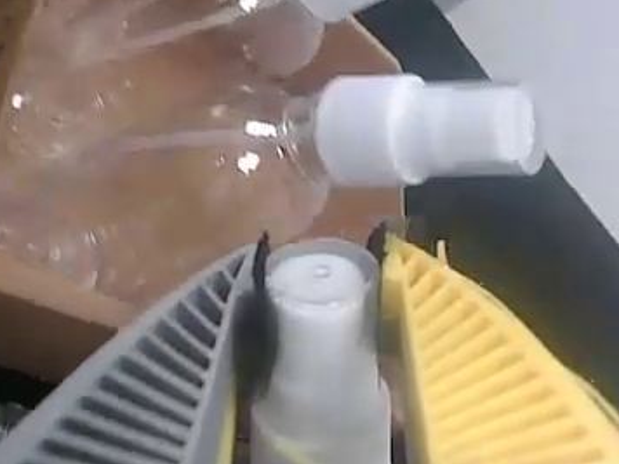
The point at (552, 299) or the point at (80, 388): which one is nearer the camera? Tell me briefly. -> The point at (80, 388) is closest.
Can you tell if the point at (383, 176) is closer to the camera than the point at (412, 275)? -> no
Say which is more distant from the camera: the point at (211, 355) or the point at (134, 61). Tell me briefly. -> The point at (134, 61), by depth.
